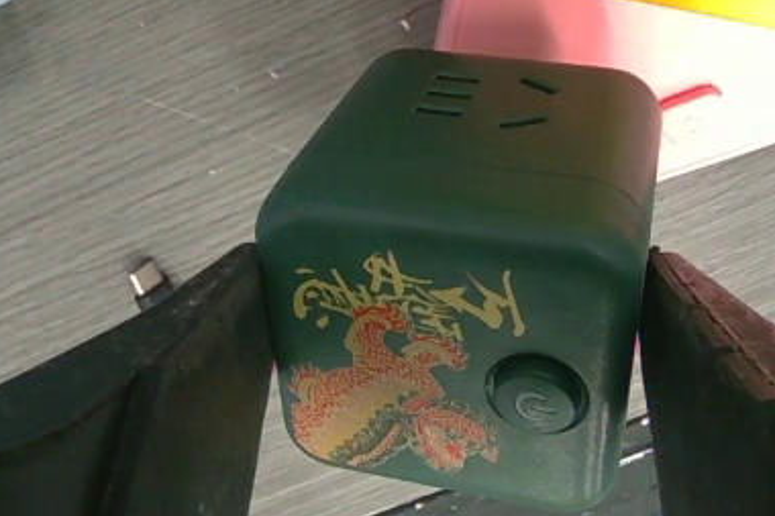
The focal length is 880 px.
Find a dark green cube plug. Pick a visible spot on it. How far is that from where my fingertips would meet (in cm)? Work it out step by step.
Where the fingertips would meet: pixel (452, 268), depth ~ 14.9 cm
Dark green cube plug: pixel (457, 209), depth ~ 12.1 cm
Ahead = object depth - fingertip depth = 12.1 - 14.9 = -2.8 cm
Right of the fingertips ~ 0.1 cm
Down from the fingertips ~ -1.1 cm
Distance = sqrt(ahead**2 + right**2 + down**2) = sqrt((-2.8)**2 + 0.1**2 + (-1.1)**2) = 3.0 cm
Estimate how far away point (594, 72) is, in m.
0.153
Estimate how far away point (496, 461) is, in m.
0.135
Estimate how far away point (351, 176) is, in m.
0.128
